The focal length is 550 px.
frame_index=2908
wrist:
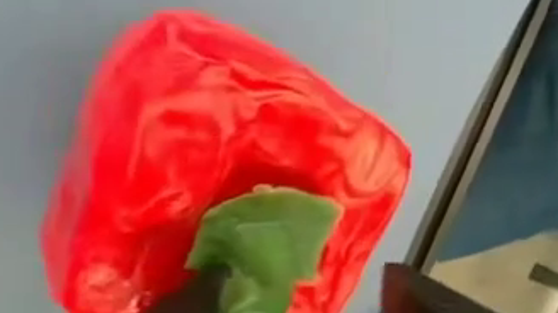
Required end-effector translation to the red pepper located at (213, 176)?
left: 1.7 cm / up: 2.5 cm / back: 0.4 cm
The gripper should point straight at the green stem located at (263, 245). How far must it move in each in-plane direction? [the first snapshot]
left: 0.8 cm / up: 1.3 cm
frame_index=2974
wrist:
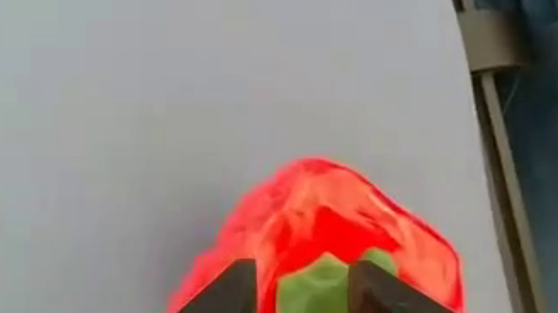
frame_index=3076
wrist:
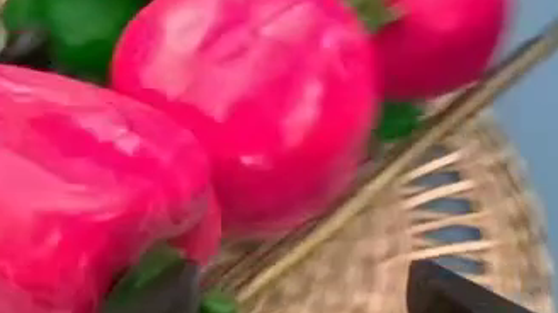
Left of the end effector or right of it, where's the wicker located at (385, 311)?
right
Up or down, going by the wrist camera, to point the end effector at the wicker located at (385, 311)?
down
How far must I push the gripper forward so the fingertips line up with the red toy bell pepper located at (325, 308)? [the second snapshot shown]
0.9 cm
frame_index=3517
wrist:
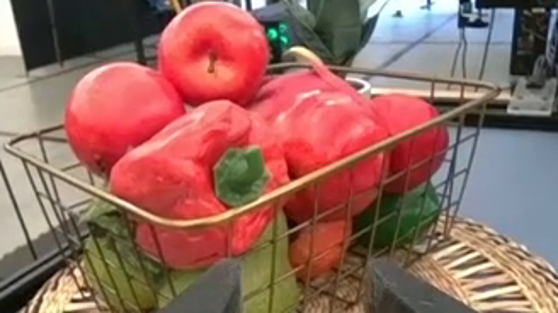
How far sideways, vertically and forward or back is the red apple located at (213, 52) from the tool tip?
left: 3.8 cm / up: 2.0 cm / forward: 29.0 cm
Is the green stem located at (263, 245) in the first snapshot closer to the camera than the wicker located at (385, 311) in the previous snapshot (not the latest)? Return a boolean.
true
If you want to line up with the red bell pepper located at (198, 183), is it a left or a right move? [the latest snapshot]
left
